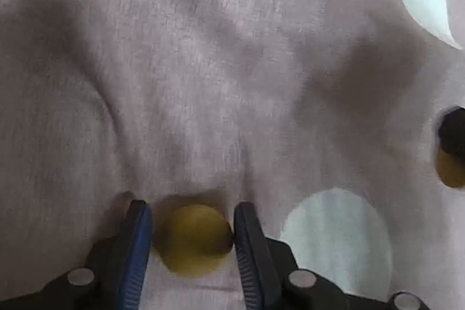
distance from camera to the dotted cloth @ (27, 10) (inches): 3.7
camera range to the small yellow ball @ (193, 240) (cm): 11.5
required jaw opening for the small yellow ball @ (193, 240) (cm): 2.7
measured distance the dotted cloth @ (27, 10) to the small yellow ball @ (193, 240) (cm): 9.3
